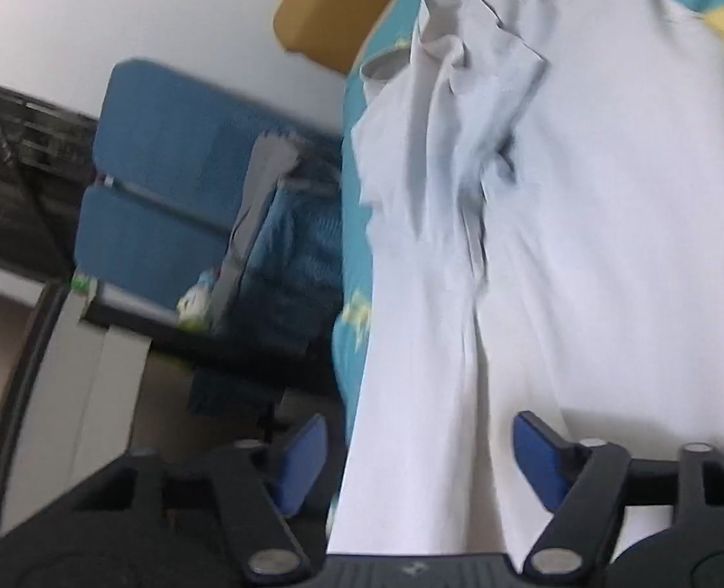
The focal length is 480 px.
**Question:** which one closer to camera, point (497, 465) or point (297, 243)?
**Answer:** Point (497, 465)

**Question:** Which one is less deep in the scene, point (678, 409) or point (245, 243)?
**Answer:** Point (678, 409)

**Question:** How far is point (697, 254) from me, looking through this camera?
**Answer:** ~127 mm

**Question:** Which is more close to camera, point (481, 467) or point (71, 244)?
**Answer:** Point (481, 467)

**Question:** Could you tell me how far apart point (678, 409) and point (71, 244) really are?
**Answer:** ~1882 mm

